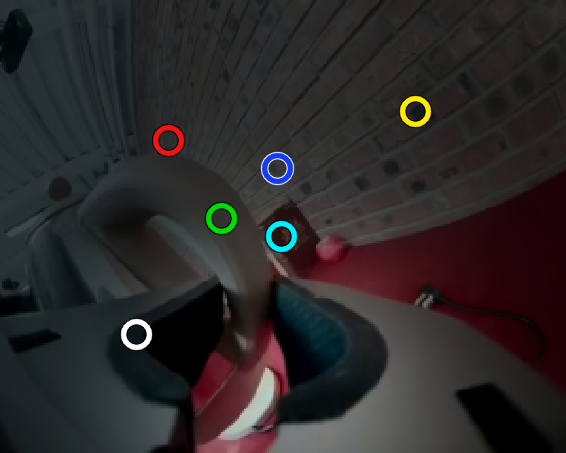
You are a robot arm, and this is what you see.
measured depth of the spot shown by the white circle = 5.2 centimeters
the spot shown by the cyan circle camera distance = 61.4 centimeters
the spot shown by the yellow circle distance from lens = 30.1 centimeters
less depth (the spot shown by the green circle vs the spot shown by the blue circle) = The spot shown by the green circle
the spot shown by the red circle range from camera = 109.9 centimeters
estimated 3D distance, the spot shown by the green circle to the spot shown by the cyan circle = 52.5 centimeters
